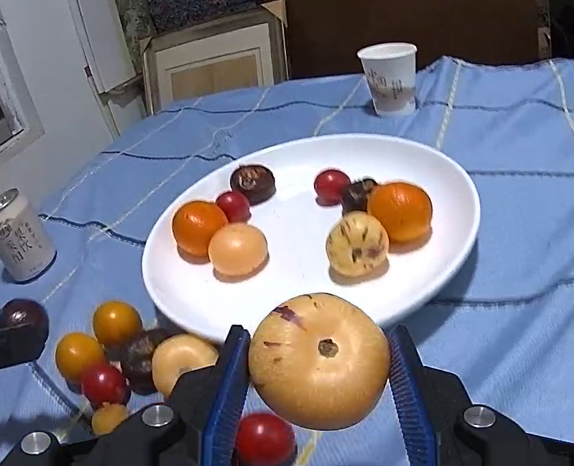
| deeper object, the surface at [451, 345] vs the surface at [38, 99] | surface at [38, 99] |
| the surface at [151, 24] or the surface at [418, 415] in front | surface at [418, 415] |
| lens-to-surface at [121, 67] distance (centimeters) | 155.3 |
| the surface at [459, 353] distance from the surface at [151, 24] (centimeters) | 185.1 |
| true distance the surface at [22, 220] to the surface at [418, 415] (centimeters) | 43.6 |
